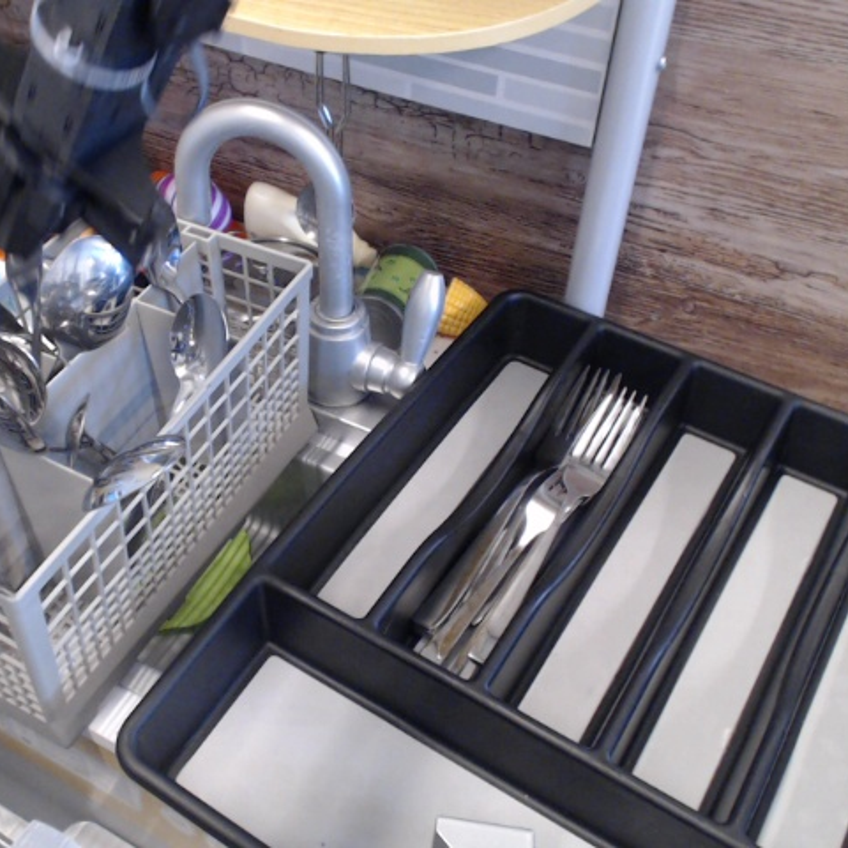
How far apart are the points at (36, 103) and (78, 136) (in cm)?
1.8
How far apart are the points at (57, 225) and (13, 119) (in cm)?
3.9
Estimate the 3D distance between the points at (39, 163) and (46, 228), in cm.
2.3
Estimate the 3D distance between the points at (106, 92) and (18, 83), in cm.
4.5
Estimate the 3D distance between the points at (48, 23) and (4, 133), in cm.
6.0
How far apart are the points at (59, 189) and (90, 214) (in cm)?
1.4
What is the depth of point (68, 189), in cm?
38.1
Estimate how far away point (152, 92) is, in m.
0.382
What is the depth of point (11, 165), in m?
0.387
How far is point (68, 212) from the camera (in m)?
0.391
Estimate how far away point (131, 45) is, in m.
0.337
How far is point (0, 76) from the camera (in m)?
0.372
